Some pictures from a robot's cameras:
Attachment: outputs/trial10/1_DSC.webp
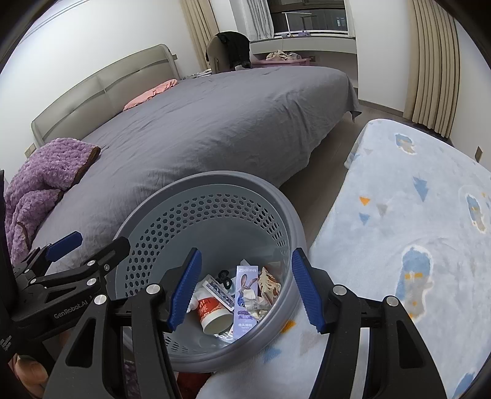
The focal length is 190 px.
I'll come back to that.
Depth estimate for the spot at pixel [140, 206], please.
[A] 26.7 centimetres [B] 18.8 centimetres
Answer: [A] 26.7 centimetres
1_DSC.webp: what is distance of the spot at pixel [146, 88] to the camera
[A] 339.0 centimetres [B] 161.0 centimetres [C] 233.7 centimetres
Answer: [B] 161.0 centimetres
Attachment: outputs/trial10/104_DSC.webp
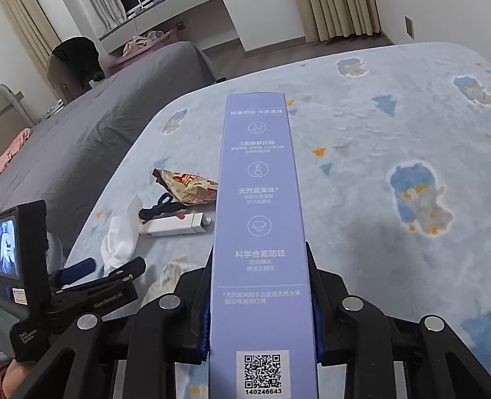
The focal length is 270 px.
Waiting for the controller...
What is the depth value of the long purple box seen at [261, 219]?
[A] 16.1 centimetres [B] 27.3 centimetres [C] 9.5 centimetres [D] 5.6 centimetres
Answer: [C] 9.5 centimetres
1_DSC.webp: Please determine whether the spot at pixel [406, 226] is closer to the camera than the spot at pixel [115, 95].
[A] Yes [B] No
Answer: [A] Yes
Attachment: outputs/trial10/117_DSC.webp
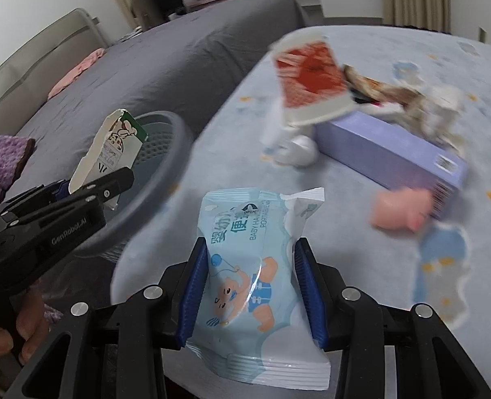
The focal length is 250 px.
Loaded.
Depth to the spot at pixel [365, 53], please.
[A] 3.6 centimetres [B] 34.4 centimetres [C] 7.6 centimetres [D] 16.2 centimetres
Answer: [B] 34.4 centimetres
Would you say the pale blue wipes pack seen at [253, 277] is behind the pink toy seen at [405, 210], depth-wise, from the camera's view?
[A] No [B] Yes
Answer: [A] No
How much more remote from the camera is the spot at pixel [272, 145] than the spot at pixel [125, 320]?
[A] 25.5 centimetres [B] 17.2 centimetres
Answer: [B] 17.2 centimetres
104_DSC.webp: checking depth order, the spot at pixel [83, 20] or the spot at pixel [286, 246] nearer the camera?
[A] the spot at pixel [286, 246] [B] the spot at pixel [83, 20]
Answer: [A] the spot at pixel [286, 246]
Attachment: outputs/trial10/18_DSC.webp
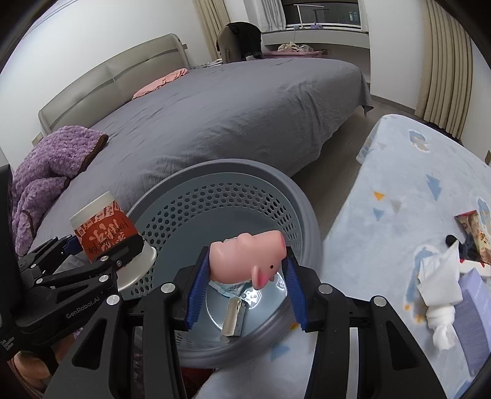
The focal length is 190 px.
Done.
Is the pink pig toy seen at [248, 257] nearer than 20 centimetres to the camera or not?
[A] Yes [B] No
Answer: [A] Yes
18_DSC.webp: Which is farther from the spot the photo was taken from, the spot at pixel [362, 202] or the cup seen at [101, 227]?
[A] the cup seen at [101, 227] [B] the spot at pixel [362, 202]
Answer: [B] the spot at pixel [362, 202]
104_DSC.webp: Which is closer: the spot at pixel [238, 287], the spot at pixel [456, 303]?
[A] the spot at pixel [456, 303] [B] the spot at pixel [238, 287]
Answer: [B] the spot at pixel [238, 287]
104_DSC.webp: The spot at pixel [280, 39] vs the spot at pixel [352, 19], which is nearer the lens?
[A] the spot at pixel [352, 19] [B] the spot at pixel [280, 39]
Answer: [A] the spot at pixel [352, 19]
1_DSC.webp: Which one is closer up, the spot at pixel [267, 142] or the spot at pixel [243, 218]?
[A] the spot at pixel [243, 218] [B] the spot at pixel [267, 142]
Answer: [A] the spot at pixel [243, 218]
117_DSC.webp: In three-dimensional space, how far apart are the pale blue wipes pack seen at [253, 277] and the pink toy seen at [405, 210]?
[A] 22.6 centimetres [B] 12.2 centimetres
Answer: [B] 12.2 centimetres
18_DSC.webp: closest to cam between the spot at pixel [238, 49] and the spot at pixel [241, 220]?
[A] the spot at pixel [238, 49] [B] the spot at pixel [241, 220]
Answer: [B] the spot at pixel [241, 220]
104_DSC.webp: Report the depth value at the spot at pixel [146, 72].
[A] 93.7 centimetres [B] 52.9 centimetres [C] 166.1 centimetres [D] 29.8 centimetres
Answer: [A] 93.7 centimetres
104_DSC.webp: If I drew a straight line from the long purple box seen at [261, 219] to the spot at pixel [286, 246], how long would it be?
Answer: 1.3 centimetres
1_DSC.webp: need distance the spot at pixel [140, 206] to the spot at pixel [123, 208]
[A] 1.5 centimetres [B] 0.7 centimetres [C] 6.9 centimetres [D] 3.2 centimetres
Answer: [C] 6.9 centimetres
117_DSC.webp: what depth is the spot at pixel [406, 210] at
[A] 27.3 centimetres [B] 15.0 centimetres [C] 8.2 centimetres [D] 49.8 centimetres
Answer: [B] 15.0 centimetres
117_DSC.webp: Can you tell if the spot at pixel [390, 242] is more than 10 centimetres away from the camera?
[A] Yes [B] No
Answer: [A] Yes
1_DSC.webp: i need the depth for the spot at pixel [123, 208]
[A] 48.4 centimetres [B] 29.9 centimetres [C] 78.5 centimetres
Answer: [B] 29.9 centimetres
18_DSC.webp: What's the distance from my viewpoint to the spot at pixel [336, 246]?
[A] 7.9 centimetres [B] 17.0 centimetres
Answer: [B] 17.0 centimetres
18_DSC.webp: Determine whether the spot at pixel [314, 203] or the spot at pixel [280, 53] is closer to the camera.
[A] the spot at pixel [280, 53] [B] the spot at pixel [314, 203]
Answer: [B] the spot at pixel [314, 203]
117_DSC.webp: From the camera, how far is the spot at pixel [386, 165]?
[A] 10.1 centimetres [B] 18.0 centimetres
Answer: [B] 18.0 centimetres
